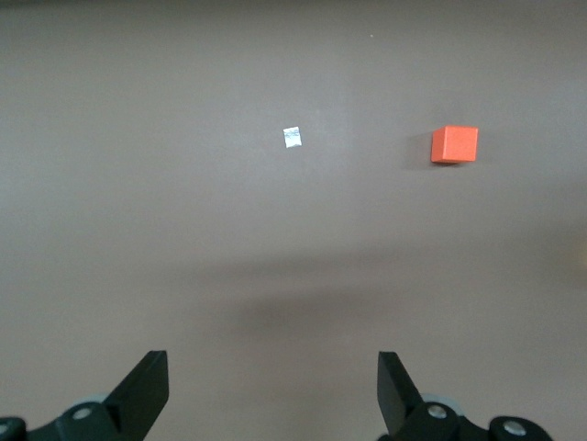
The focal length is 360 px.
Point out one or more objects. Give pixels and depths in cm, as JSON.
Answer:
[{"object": "small white scrap", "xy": [293, 137], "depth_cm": 56.2}]

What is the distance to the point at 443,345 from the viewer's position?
601 millimetres

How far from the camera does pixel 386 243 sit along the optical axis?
1.907 feet

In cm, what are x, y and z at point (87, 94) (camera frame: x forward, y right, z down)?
(55.2, -32.7, -20.4)

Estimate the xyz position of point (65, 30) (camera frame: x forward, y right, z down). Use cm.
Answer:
(54.1, -35.4, -29.7)

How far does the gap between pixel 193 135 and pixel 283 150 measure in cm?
14.5

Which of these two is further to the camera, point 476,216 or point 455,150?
point 476,216

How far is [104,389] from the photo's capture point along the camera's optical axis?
605mm

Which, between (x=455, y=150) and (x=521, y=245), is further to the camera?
(x=521, y=245)

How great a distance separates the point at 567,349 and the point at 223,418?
603 millimetres

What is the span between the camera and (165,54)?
0.546 metres

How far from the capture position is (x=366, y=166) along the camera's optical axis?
568 millimetres

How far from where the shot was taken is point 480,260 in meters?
0.585

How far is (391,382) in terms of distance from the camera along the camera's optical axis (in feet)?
0.415

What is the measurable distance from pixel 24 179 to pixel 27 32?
224 mm

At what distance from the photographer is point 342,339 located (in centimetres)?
59.8

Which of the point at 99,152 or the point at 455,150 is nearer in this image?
the point at 455,150

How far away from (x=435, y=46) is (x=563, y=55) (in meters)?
0.202
